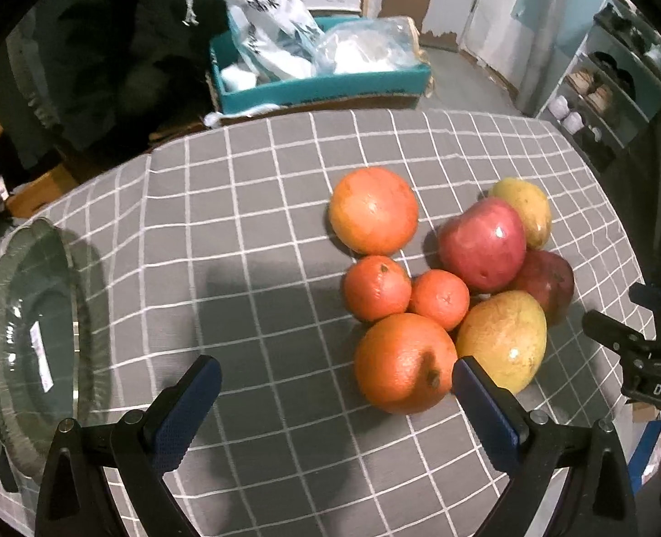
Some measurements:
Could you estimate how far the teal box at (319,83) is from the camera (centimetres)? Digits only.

34

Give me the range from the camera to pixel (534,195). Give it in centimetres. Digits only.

19

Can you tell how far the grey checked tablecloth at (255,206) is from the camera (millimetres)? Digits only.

221

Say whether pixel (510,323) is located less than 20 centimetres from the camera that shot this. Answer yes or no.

yes

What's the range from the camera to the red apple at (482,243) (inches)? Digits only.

7

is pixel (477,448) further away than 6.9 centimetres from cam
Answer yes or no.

yes

